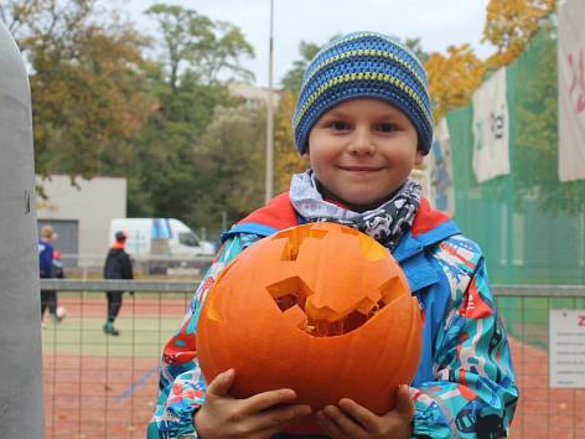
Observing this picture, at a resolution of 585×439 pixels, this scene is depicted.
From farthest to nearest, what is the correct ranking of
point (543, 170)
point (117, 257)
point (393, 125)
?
point (117, 257), point (543, 170), point (393, 125)

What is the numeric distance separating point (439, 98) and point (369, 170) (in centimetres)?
2643

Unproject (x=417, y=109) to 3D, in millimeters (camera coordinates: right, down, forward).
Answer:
(324, -286, 2167)

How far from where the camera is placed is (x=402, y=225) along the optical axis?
6.92 ft

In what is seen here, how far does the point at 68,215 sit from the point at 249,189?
14404 mm

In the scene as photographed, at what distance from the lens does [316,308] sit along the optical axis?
5.77 feet

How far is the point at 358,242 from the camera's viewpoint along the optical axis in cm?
192

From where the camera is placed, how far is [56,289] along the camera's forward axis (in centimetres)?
519

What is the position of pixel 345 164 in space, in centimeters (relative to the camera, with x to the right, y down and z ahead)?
(13, -14, 213)

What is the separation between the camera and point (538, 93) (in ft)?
42.1

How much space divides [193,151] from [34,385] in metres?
58.2

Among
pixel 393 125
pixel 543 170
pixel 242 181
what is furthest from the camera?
pixel 242 181

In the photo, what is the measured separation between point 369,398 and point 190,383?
0.45m

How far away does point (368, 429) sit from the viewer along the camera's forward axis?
1706 millimetres

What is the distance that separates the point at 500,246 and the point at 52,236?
9.55 m

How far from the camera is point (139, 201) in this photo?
58.0m

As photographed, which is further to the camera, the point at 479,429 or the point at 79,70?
the point at 79,70

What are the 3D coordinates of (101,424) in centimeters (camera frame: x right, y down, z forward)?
(-183, 196, 805)

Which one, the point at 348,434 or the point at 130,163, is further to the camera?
the point at 130,163

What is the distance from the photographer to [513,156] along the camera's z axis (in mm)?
13392

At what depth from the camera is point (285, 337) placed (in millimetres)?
1715

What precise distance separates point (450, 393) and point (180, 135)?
60677 mm
